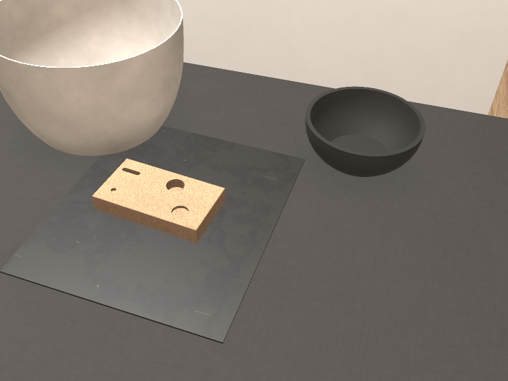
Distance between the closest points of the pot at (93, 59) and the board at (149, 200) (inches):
1
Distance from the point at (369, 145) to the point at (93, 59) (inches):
15
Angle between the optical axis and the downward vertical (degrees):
48
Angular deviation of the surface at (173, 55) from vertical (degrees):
2
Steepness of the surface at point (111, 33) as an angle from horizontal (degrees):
79
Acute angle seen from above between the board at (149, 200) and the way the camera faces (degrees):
69
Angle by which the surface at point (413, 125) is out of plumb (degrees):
12
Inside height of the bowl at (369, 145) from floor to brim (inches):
2
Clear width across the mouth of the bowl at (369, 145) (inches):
5
